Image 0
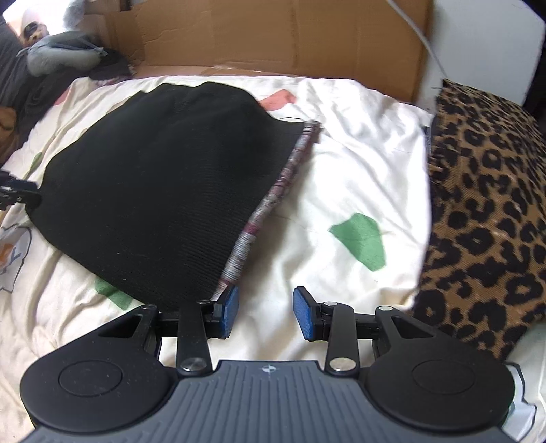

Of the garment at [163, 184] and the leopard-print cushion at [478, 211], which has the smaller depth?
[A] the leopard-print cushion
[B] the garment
A
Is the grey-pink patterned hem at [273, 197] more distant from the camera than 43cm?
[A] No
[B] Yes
A
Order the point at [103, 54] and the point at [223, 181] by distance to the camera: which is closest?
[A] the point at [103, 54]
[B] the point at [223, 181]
B
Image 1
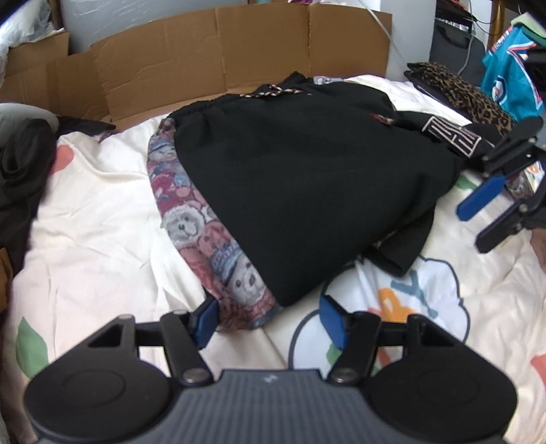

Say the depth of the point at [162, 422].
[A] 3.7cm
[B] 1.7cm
A
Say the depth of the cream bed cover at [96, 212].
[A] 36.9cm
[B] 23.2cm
B
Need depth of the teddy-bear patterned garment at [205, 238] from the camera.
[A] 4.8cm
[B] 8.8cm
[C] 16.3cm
C
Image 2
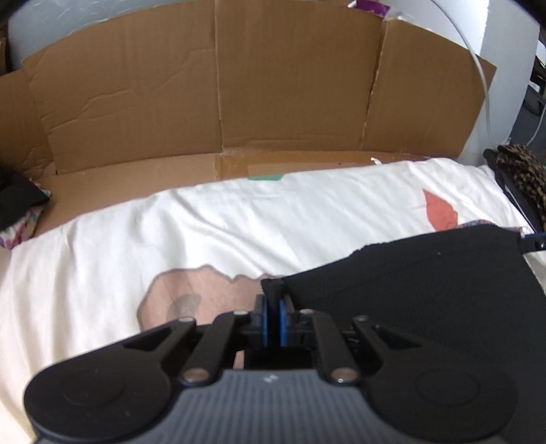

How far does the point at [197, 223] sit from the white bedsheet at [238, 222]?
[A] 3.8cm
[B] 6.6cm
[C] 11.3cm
A
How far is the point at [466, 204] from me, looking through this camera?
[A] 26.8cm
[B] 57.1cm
A
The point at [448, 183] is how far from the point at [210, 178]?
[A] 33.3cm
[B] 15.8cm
A
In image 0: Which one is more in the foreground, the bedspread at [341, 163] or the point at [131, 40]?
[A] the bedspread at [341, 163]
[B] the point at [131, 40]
A
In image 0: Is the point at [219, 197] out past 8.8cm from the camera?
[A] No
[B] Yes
B
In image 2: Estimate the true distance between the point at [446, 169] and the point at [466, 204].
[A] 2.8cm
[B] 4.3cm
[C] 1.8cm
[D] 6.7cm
D
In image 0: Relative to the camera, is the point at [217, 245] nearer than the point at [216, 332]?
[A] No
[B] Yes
A
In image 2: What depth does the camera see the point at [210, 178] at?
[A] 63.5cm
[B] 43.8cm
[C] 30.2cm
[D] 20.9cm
C
